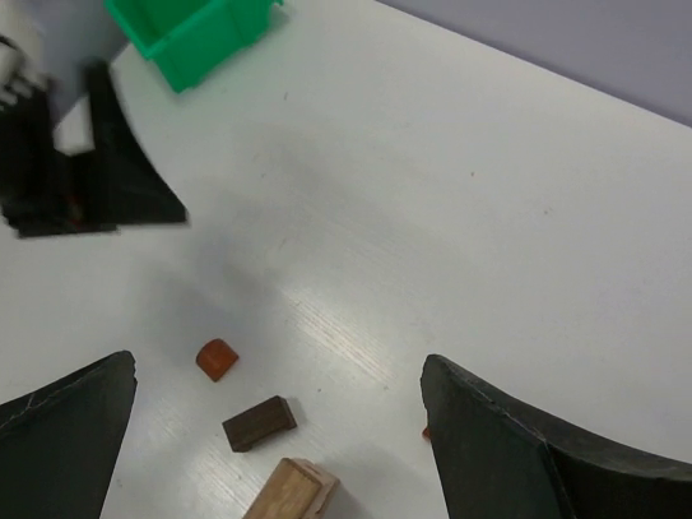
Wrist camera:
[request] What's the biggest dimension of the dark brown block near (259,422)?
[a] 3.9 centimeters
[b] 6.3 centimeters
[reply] b
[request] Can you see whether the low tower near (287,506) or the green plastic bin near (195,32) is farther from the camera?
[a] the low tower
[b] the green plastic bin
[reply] b
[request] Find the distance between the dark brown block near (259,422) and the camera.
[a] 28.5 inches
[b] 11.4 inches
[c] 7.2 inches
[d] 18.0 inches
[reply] d
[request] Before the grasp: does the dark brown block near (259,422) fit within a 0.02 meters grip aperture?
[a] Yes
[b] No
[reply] b
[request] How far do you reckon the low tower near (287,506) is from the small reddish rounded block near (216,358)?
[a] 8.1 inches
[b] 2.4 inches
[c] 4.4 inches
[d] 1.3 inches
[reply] a
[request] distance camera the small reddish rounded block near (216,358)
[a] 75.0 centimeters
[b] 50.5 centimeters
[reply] b
